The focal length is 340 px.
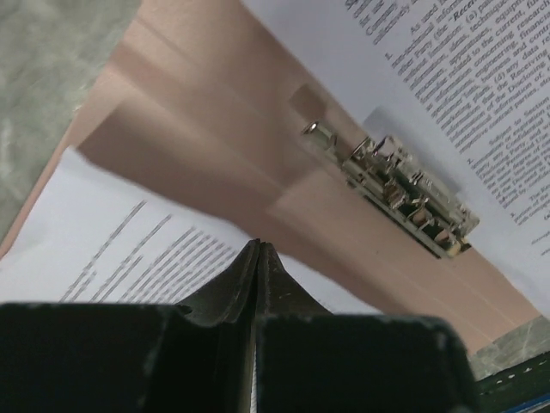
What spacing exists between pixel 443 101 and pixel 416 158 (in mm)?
27

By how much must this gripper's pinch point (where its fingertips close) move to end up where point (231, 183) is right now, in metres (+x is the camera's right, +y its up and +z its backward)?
(-0.014, 0.030, -0.011)

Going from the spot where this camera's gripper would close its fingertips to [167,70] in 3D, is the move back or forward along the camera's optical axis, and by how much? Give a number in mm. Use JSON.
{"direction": "back", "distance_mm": 19}

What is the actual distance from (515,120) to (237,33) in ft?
0.43

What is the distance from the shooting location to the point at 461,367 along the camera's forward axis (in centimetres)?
3.0

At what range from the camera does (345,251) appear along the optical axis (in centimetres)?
19.0

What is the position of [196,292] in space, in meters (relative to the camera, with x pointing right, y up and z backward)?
(-0.020, -0.022, -0.088)

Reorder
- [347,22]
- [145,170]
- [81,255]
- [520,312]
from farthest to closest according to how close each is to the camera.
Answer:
[520,312] > [81,255] > [145,170] > [347,22]

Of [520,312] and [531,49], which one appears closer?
[531,49]

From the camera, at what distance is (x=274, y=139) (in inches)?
5.90

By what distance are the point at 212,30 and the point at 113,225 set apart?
0.334ft

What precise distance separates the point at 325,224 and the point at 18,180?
147 mm

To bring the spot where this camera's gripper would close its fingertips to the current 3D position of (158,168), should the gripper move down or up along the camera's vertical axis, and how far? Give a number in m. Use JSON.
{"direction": "up", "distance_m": 0.036}

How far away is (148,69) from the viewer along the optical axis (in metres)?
0.13

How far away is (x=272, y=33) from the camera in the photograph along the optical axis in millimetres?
126

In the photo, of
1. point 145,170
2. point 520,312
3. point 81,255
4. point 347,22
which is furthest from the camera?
point 520,312

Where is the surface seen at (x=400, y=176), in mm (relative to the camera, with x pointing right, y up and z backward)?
(61, 15, -161)

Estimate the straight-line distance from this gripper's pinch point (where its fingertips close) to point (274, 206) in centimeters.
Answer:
2.8

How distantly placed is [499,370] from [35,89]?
0.37 meters

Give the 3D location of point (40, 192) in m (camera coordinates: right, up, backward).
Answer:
(-0.107, 0.008, -0.154)

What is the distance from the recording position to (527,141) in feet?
0.53

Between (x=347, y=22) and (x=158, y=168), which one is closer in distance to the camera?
(x=347, y=22)

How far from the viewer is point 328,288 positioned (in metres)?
0.20

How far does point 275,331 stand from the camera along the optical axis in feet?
0.10

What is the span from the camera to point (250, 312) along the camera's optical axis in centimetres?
7.3

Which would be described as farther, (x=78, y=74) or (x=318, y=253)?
(x=318, y=253)

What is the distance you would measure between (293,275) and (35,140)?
0.466 feet
